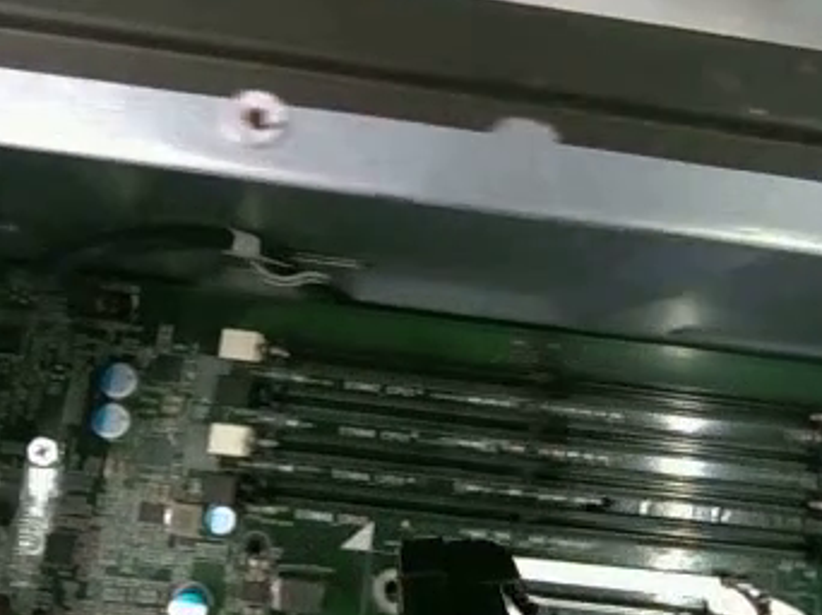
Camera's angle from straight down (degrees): 10°
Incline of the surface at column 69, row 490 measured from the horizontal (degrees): 1°
